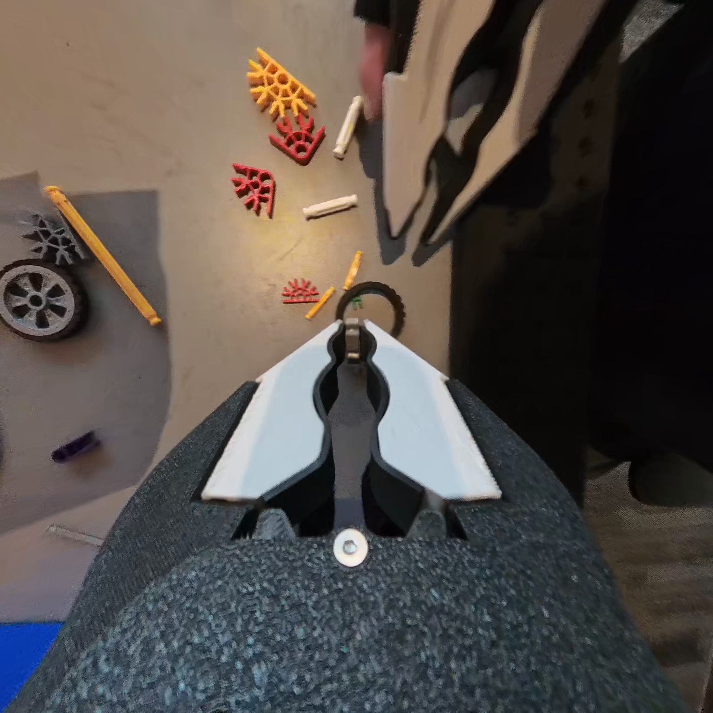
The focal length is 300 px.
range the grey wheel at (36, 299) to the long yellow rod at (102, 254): 1.8 in.
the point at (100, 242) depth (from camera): 6.6 in.
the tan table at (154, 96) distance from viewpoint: 6.5 in.
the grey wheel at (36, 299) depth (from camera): 6.6 in.
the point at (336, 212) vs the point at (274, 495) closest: The point at (274, 495).
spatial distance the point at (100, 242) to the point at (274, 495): 7.4 in.
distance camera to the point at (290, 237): 7.2 in.
